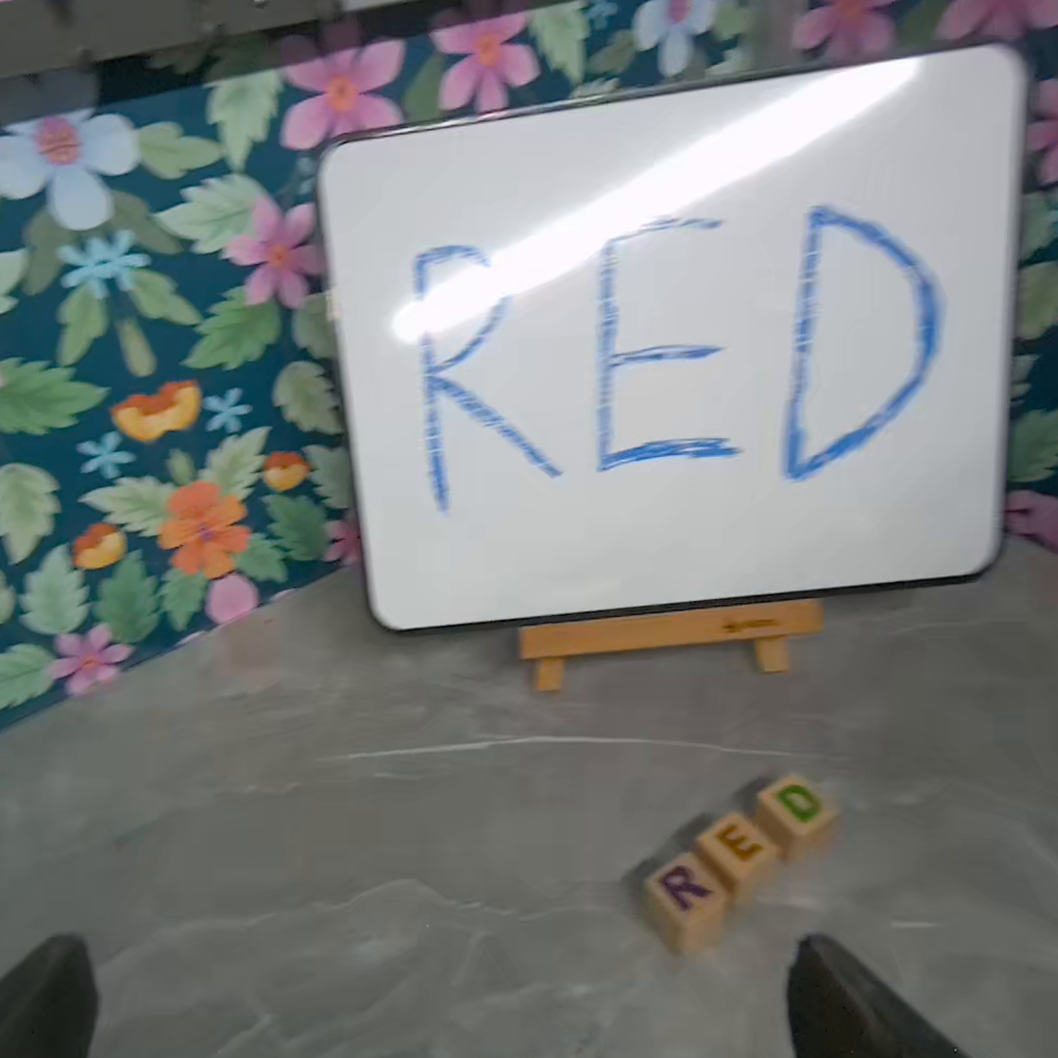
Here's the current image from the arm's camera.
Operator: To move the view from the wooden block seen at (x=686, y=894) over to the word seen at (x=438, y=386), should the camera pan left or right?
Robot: Left
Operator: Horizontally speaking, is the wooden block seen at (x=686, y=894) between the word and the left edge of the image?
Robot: No
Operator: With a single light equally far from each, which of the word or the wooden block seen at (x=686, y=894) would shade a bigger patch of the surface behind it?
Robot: The word
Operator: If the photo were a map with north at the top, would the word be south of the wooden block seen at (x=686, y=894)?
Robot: No
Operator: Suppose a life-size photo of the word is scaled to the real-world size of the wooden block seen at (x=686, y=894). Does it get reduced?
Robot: Yes
